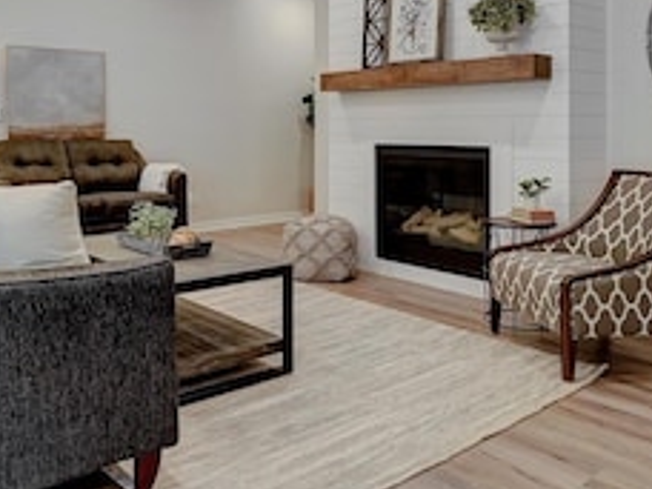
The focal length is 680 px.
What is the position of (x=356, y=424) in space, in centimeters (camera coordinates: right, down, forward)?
(7, 62, 257)

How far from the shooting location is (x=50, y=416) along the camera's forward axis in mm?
1736

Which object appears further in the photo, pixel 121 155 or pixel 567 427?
pixel 121 155

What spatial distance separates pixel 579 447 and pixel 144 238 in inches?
74.7

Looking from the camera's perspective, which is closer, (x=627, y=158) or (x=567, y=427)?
(x=567, y=427)

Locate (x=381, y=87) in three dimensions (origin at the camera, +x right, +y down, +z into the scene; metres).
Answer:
(0.35, -1.14, 4.75)

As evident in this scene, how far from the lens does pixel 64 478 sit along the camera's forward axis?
5.90 feet

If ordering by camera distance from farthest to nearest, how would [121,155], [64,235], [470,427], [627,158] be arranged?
[121,155]
[627,158]
[470,427]
[64,235]

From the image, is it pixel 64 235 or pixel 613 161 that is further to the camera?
pixel 613 161

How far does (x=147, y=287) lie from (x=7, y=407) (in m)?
0.47

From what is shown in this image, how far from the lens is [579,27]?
13.1 feet

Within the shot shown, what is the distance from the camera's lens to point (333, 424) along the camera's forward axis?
255 centimetres

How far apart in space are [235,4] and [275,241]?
2.67 metres

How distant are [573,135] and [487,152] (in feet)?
1.78

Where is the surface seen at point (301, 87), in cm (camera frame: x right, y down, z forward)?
(-34, -186, 766)

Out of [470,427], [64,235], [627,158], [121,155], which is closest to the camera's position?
[64,235]

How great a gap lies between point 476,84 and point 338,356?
6.91 ft

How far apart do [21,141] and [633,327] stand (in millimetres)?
4635

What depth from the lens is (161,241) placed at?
2.99 metres

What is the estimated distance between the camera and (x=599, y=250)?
3666mm

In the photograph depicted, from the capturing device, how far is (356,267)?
5076 millimetres

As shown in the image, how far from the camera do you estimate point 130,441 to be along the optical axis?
192 cm

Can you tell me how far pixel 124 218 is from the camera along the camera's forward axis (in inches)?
214
